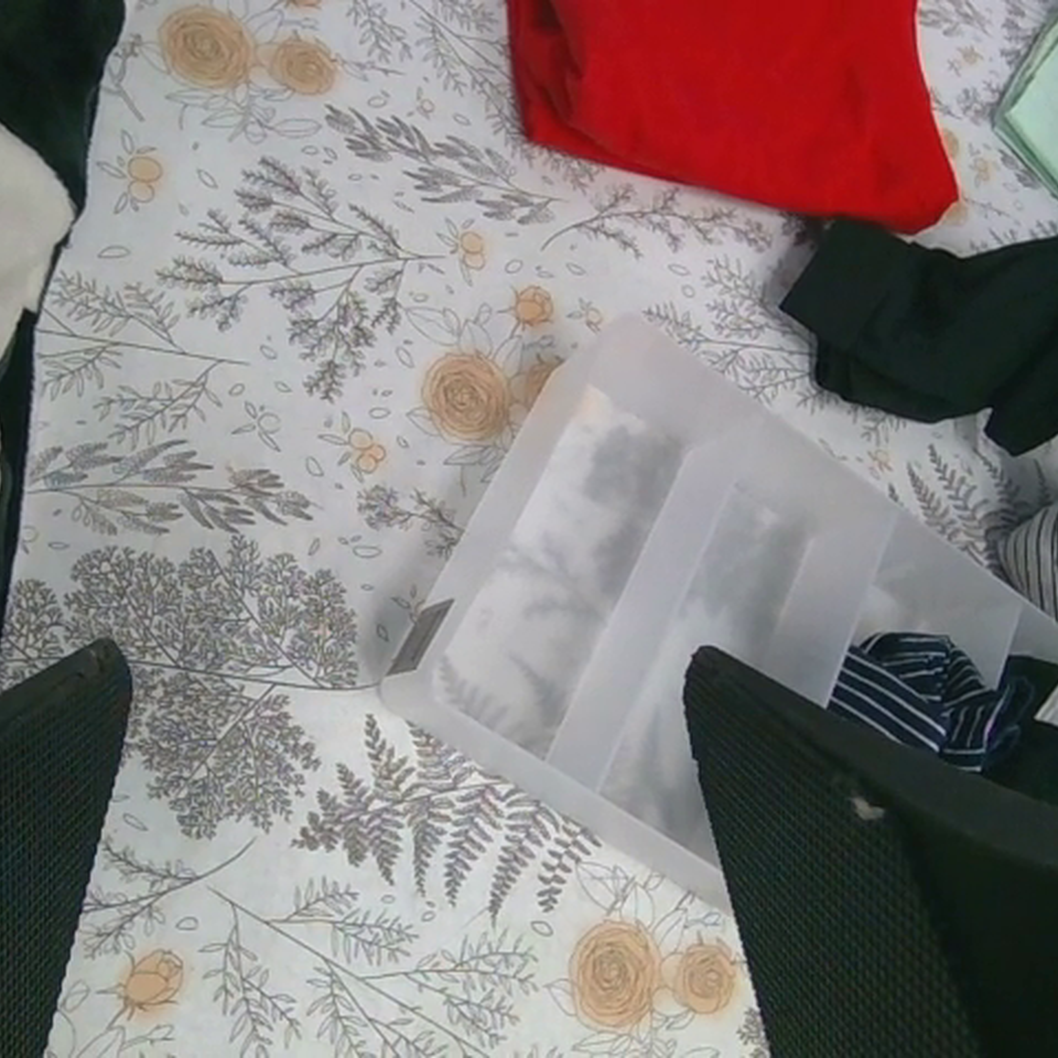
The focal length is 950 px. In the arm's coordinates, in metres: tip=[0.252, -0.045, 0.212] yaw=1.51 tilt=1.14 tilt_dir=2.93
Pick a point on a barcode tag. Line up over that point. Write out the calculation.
Barcode tag: at (428, 622)
Going straight down, the gripper lands at: (239, 722)
Offset right in the image: about 0.069 m
Offset up in the image: about 0.038 m
Image right, in the arm's axes = (cos(yaw), sin(yaw)) = (cos(1.51), sin(1.51)) = (0.061, 0.998)
Image up, in the arm's axes = (-sin(yaw), cos(yaw)) = (-0.998, 0.061)
Move = offset right * image right + offset up * image up = 0.069 * (0.061, 0.998) + 0.038 * (-0.998, 0.061) = (-0.034, 0.071) m
Target = tip + move = (0.252, -0.045) + (-0.034, 0.071) = (0.218, 0.026) m
Length of the move = sqrt((-0.034)^2 + 0.071^2) = 0.079 m
Lined up before moving (within 0.02 m)? 0.079 >= 0.02, so no
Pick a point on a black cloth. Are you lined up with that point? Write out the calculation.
Black cloth: at (1026, 331)
Going straight down, the gripper lands at: (239, 722)
Offset right in the image: about 0.347 m
Offset up in the image: about 0.182 m
Image right, in the arm's axes = (cos(yaw), sin(yaw)) = (cos(1.51), sin(1.51)) = (0.061, 0.998)
Image up, in the arm's axes = (-sin(yaw), cos(yaw)) = (-0.998, 0.061)
Move = offset right * image right + offset up * image up = 0.347 * (0.061, 0.998) + 0.182 * (-0.998, 0.061) = (-0.160, 0.357) m
Target = tip + move = (0.252, -0.045) + (-0.160, 0.357) = (0.092, 0.312) m
Length of the move = sqrt((-0.160)^2 + 0.357^2) = 0.391 m
Lined up (within 0.02 m)? 0.391 >= 0.02, so no
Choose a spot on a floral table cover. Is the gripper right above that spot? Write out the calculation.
Floral table cover: at (344, 265)
Going straight down, the gripper lands at: (239, 722)
Offset right in the image: about 0.034 m
Offset up in the image: about 0.186 m
Image right, in the arm's axes = (cos(yaw), sin(yaw)) = (cos(1.51), sin(1.51)) = (0.061, 0.998)
Image up, in the arm's axes = (-sin(yaw), cos(yaw)) = (-0.998, 0.061)
Move = offset right * image right + offset up * image up = 0.034 * (0.061, 0.998) + 0.186 * (-0.998, 0.061) = (-0.184, 0.045) m
Target = tip + move = (0.252, -0.045) + (-0.184, 0.045) = (0.068, 0.000) m
Length of the move = sqrt((-0.184)^2 + 0.045^2) = 0.189 m
Lined up (within 0.02 m)? 0.189 >= 0.02, so no
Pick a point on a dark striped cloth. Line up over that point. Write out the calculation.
Dark striped cloth: at (915, 693)
Going straight down, the gripper lands at: (239, 722)
Offset right in the image: about 0.256 m
Offset up in the image: about 0.014 m
Image right, in the arm's axes = (cos(yaw), sin(yaw)) = (cos(1.51), sin(1.51)) = (0.061, 0.998)
Image up, in the arm's axes = (-sin(yaw), cos(yaw)) = (-0.998, 0.061)
Move = offset right * image right + offset up * image up = 0.256 * (0.061, 0.998) + 0.014 * (-0.998, 0.061) = (0.002, 0.256) m
Target = tip + move = (0.252, -0.045) + (0.002, 0.256) = (0.254, 0.211) m
Length of the move = sqrt(0.002^2 + 0.256^2) = 0.256 m
Lined up before moving (within 0.02 m)? 0.256 >= 0.02, so no
